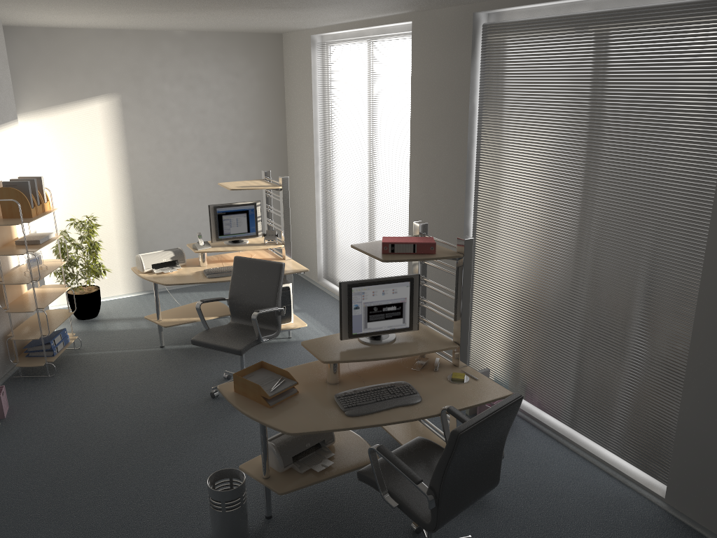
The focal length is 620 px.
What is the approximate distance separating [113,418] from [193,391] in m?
0.66

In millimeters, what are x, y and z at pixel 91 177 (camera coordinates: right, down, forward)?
(-2966, -1015, 6895)

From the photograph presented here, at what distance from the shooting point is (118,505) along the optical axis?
149 inches

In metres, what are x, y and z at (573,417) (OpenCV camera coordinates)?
(1.52, 1.05, 4.38)

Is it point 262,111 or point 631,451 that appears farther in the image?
point 262,111

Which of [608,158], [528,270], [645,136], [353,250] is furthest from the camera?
[353,250]

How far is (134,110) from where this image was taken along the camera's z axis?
6939mm

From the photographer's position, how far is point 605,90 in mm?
3742

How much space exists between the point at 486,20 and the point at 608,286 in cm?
217

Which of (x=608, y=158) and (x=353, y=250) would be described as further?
(x=353, y=250)

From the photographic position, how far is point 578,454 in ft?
14.0

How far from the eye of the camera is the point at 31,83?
6.39 metres

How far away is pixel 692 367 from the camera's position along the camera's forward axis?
11.3 ft

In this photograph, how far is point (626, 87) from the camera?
11.9 feet

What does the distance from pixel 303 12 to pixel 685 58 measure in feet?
9.90

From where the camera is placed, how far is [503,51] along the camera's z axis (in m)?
4.44

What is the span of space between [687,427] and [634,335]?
0.60 m

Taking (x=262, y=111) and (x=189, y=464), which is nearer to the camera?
(x=189, y=464)

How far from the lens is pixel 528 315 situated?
4.62 m

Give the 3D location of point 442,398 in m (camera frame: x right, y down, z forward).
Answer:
(0.48, 0.74, 3.54)

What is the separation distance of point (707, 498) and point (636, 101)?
7.46ft

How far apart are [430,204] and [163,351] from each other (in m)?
2.88

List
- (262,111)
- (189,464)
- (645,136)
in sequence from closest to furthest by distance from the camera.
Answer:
(645,136), (189,464), (262,111)
